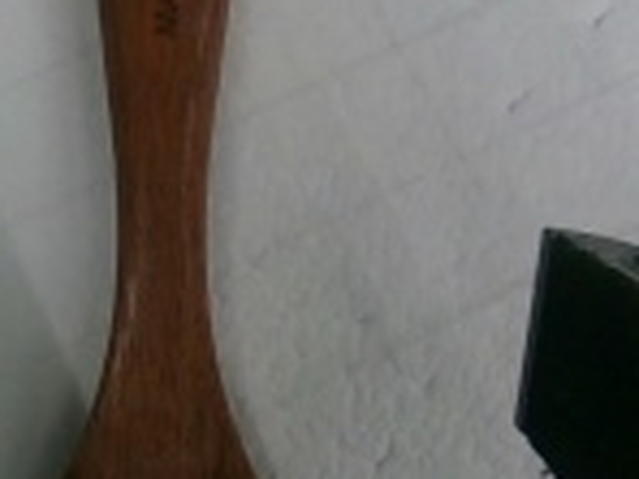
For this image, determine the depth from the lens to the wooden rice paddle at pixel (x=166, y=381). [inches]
4.7 in
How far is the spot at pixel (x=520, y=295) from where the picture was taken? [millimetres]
143 mm
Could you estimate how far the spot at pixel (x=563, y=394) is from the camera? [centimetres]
9.4 cm
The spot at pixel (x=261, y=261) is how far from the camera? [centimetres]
13.6 cm
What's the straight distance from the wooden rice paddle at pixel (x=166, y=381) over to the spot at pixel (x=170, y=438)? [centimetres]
0.8 cm
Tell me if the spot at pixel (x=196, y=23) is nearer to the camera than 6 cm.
no
